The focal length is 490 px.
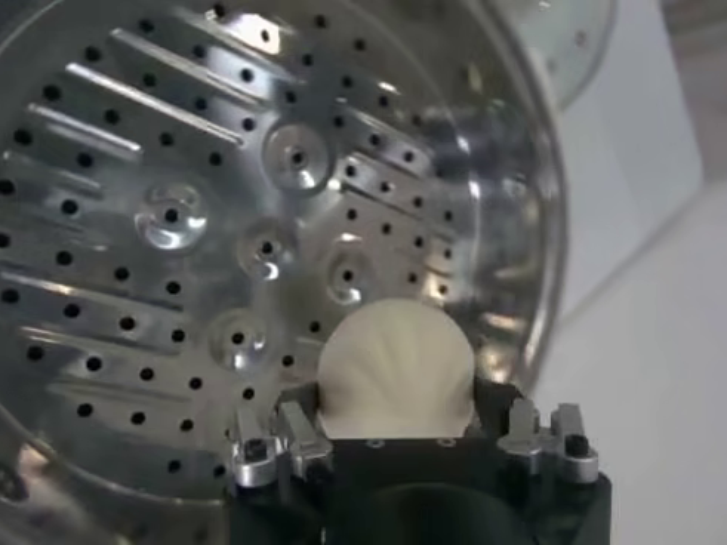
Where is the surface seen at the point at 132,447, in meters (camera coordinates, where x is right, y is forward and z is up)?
(-0.118, 0.249, -0.089)

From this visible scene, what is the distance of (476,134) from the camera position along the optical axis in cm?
28.8

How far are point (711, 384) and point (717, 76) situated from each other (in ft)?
2.451

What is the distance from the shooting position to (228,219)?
25.7 cm

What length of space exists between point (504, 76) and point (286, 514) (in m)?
0.219

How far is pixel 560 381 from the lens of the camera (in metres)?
0.531

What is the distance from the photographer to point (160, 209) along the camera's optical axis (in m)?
0.242

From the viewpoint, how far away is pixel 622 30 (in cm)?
56.1

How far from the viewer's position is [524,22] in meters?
0.498

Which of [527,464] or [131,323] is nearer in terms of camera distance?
[527,464]

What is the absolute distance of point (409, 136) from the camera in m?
0.298

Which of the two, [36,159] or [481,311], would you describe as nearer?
[36,159]

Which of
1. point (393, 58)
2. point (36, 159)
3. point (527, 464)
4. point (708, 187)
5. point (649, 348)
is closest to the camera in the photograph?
point (527, 464)

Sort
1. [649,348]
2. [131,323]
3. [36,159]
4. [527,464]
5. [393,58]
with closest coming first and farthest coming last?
[527,464] → [36,159] → [131,323] → [393,58] → [649,348]

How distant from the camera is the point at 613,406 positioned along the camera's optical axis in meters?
0.471

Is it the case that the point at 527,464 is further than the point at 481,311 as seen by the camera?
No

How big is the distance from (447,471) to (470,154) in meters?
0.205

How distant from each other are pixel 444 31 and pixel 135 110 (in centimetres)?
16.0

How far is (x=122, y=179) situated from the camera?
0.768ft

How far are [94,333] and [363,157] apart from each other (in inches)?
6.68

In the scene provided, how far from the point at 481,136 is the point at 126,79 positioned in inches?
7.40

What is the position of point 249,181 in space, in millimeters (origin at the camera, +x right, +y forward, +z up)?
(-60, 260, 48)

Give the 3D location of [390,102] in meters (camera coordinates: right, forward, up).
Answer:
(0.016, 0.291, 0.100)
